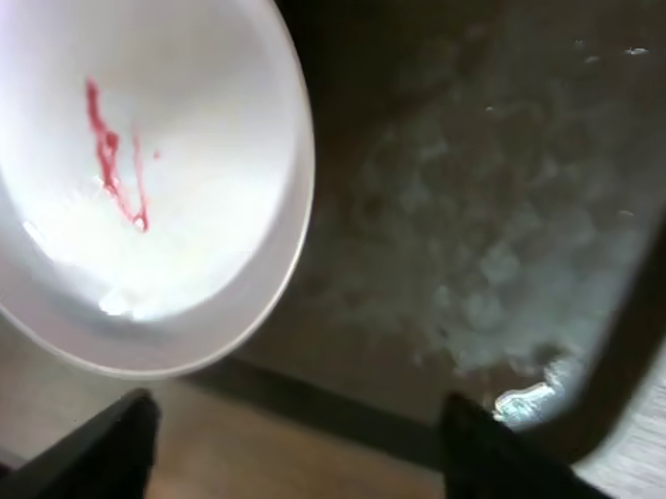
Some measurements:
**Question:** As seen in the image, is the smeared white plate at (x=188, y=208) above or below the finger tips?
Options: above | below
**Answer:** above

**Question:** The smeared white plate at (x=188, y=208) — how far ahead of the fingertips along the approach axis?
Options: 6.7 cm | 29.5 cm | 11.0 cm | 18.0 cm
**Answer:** 11.0 cm

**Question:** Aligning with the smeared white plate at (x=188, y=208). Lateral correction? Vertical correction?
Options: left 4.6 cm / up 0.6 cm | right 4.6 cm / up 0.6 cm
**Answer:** left 4.6 cm / up 0.6 cm

